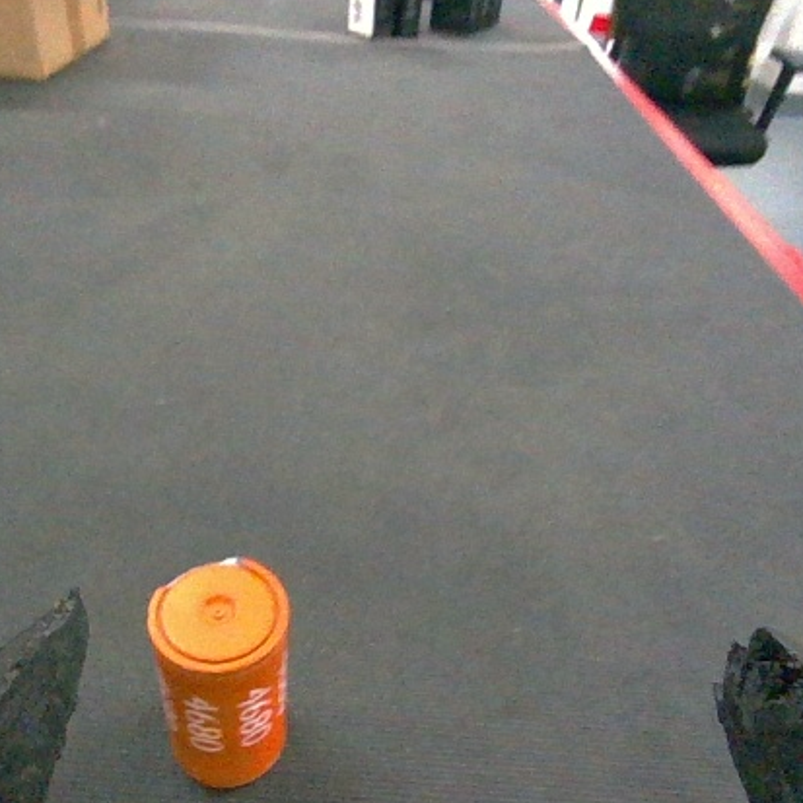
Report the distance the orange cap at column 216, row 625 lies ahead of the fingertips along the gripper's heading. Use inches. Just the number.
4.4

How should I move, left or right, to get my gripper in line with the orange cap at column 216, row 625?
left

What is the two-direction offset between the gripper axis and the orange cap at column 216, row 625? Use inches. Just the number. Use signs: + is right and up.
[-1.6, -4.1]

